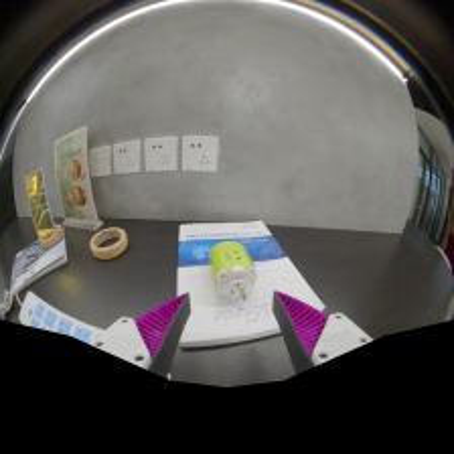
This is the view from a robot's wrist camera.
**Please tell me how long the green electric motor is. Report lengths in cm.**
8 cm.

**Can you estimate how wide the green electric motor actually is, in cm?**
5 cm.

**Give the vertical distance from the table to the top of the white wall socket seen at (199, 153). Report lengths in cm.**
22 cm.

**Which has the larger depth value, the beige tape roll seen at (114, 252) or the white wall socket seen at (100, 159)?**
The white wall socket.

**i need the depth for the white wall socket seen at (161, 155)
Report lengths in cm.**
40 cm.

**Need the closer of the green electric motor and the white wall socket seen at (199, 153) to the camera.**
The green electric motor.

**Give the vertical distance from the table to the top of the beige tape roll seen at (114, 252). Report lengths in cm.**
3 cm.

